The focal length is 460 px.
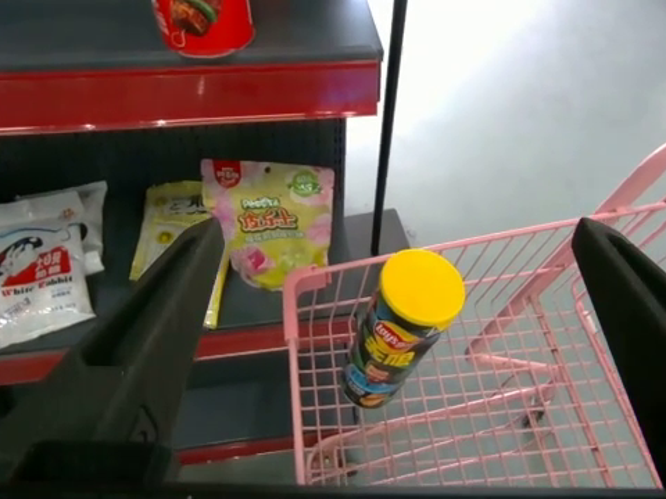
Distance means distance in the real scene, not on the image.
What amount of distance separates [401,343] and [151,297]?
303 mm

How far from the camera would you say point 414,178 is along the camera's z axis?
5.102 ft

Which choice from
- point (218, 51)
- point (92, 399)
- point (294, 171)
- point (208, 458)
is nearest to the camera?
point (92, 399)

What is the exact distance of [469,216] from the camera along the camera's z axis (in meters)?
1.463

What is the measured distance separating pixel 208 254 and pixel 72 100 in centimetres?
26.3

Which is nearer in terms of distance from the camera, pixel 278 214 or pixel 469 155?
pixel 278 214

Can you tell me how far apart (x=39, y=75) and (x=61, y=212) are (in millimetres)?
466

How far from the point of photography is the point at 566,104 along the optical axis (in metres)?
1.756

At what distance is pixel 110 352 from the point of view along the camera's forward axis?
0.272 ft

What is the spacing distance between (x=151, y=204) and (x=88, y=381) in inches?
28.93

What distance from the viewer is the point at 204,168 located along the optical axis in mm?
585

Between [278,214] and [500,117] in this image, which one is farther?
[500,117]

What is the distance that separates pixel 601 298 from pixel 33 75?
0.350 metres

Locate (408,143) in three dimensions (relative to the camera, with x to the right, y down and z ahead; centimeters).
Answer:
(27.7, -38.5, 163.9)

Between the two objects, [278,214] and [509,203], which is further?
[509,203]

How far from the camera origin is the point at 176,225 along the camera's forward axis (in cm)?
72.7

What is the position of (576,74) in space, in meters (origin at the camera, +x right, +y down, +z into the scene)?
(1.037, -0.748, 1.867)

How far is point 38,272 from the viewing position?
26.29 inches

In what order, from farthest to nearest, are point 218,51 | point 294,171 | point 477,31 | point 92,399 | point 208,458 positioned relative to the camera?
point 477,31
point 208,458
point 294,171
point 218,51
point 92,399

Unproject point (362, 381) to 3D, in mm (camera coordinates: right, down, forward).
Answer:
(31, 135, 457)

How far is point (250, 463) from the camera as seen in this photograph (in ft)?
3.277

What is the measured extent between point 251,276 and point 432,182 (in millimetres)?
1017

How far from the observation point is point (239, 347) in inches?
26.58
